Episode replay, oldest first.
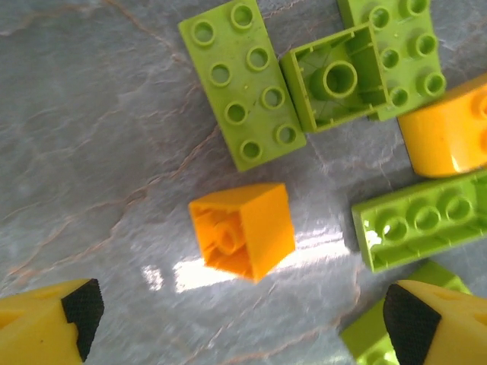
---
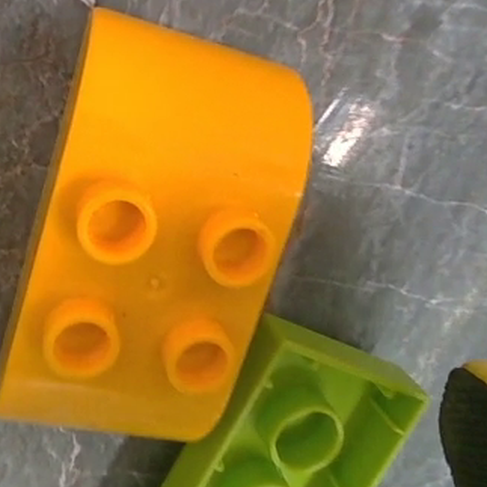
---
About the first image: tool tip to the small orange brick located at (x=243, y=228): 2.6 cm
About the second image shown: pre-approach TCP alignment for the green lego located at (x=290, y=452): 1.7 cm to the right, then 1.6 cm down
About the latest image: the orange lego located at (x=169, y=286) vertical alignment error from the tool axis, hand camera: 2.4 cm up
